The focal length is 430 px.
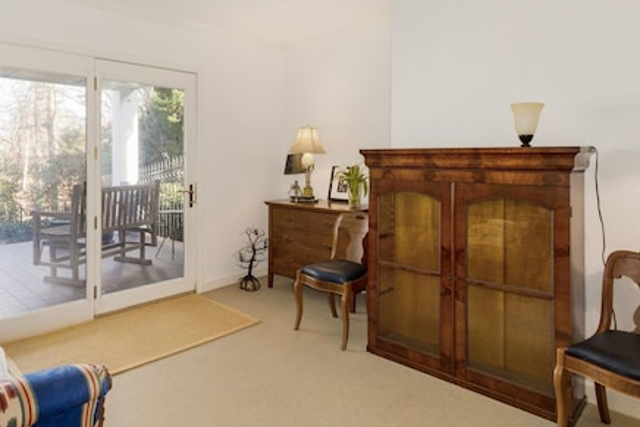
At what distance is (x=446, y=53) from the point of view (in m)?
3.01

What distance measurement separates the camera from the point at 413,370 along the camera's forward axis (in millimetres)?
2862

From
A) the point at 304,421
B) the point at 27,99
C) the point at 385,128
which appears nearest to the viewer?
the point at 304,421

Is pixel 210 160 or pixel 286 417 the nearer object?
pixel 286 417

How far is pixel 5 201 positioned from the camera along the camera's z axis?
292 centimetres

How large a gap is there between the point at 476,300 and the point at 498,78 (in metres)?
1.39

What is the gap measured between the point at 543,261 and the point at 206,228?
9.56ft

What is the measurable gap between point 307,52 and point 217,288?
8.69 ft

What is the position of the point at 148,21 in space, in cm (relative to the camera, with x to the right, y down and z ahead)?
(-150, -169, 354)

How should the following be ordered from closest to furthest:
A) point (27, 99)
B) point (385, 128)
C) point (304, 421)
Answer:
point (304, 421) < point (27, 99) < point (385, 128)

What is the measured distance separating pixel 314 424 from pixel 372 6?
3.15 m

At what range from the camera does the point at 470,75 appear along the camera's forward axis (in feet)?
9.62

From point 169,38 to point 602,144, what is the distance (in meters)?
3.36

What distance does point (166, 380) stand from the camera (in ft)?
8.48

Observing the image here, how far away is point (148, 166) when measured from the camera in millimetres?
3737

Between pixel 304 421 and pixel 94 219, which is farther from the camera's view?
pixel 94 219

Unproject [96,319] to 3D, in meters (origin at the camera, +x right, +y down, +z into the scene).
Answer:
(-1.83, 0.86, 3.44)

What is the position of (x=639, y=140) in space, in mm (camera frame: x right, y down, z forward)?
(1650, -394, 2418)

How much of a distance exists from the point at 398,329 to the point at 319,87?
2.61 m

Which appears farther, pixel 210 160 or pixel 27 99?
pixel 210 160

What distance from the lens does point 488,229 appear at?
257 cm

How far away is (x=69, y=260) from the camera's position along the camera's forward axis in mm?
3304

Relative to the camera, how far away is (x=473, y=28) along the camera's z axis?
2886mm
